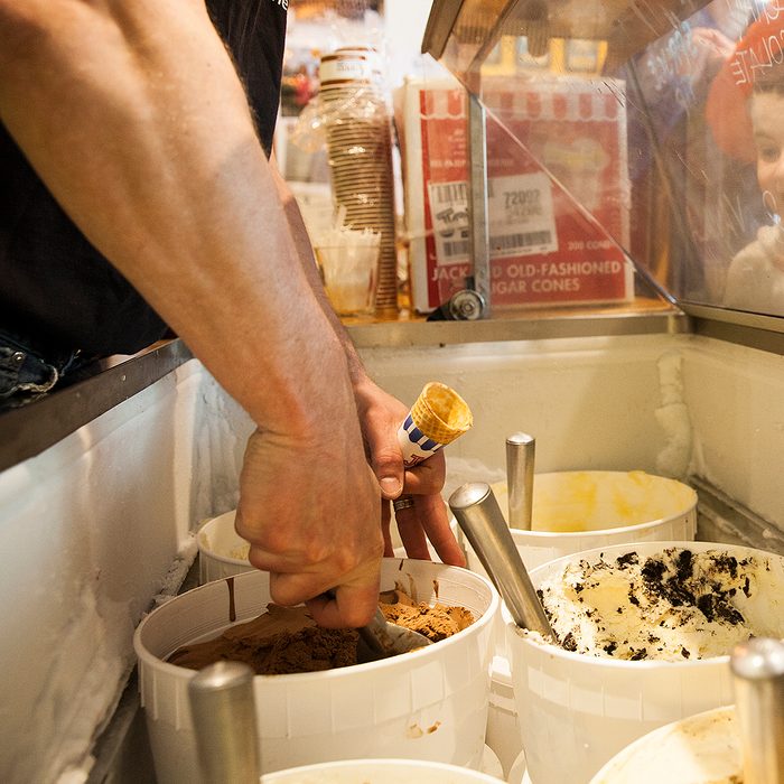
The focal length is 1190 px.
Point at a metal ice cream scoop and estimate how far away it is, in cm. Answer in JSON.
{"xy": [498, 553], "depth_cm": 80.3}
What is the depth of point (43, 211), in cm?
77.8
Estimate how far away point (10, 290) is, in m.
0.782
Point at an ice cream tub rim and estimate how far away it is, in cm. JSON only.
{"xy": [302, 675], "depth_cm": 77.2}
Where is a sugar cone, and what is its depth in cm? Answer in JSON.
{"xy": [441, 413], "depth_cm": 95.7}
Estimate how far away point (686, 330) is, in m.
1.365
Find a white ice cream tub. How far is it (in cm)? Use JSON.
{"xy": [336, 697], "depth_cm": 77.5}
